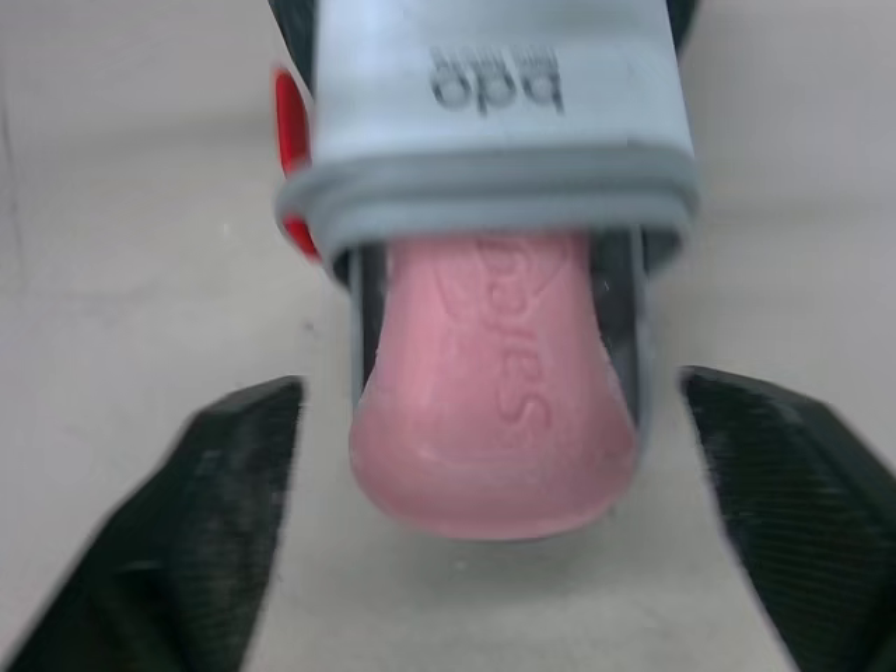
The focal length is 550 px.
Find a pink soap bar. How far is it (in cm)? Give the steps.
Position in the image: (493, 401)
Edge pixels: (489, 237), (495, 538)
Size in pixels = √((495 − 489)² + (538 − 237)²) = 301 px
Real size ≈ 4.8 cm
Distance = focal length × real size ÷ size in pixels = 550 × 4.8 ÷ 301 = 8.8 cm
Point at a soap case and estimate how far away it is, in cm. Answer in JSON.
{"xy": [490, 100], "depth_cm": 9.1}
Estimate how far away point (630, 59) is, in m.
0.093
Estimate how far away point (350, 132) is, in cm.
9.1
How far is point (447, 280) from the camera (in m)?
0.087
